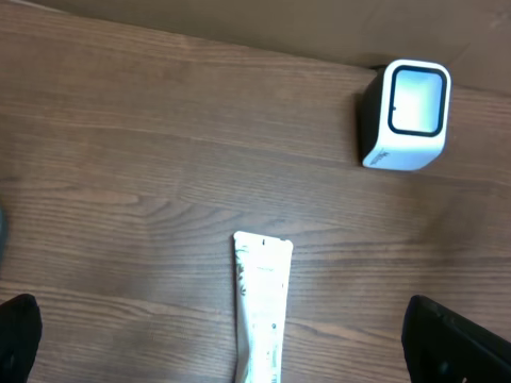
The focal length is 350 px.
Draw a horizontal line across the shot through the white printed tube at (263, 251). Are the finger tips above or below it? The finger tips appear below the white printed tube at (263, 251) in the shot.
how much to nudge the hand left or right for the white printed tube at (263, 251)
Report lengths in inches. Looks like 2.2in to the right.
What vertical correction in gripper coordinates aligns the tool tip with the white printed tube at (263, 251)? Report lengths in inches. Move the gripper 6.9in down.
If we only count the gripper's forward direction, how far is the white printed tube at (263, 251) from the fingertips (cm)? 27.5cm ahead.
